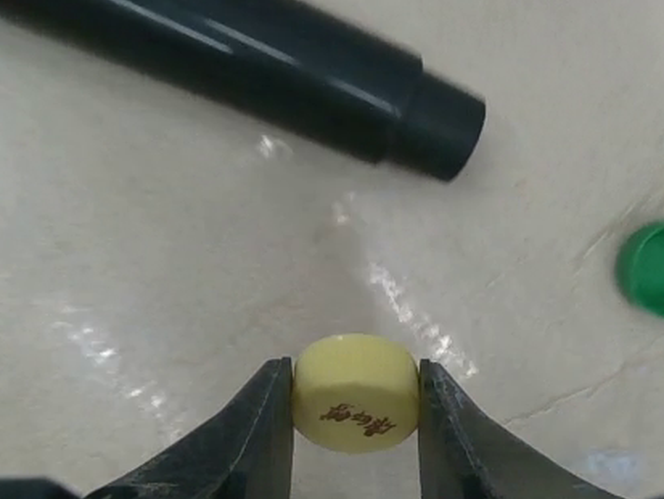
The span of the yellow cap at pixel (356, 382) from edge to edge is 1.1in.
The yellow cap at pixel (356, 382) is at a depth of 5.1in.
